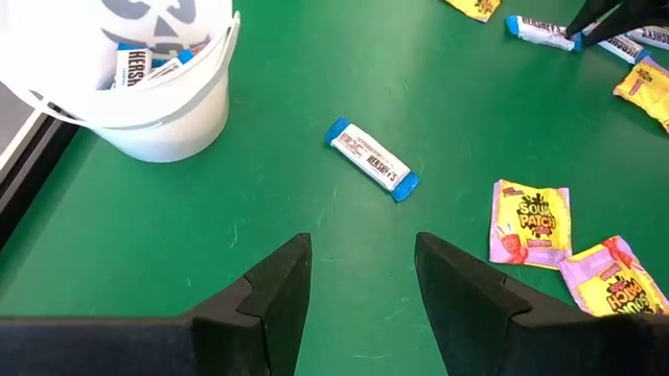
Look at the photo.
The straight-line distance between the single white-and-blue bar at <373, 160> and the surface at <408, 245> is 8 centimetres.
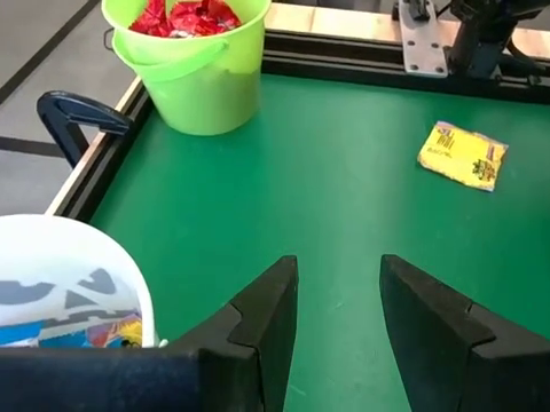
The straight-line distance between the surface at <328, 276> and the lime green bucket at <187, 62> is 21 centimetres.
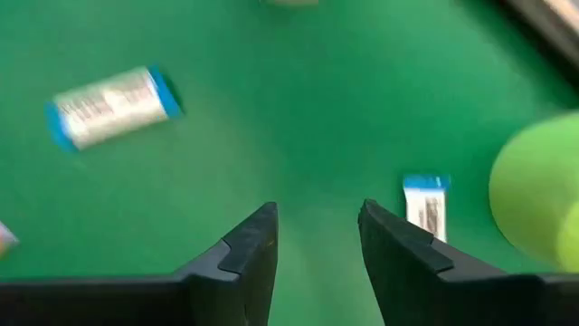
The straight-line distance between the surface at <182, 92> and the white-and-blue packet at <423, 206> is 20 centimetres.
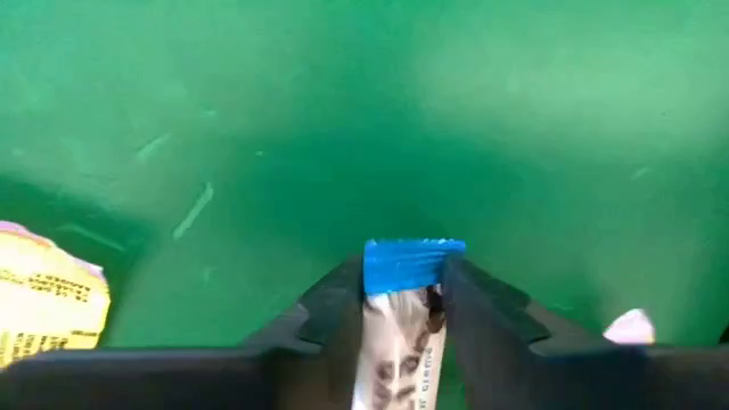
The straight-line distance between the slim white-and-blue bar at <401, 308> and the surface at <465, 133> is 5 centimetres.
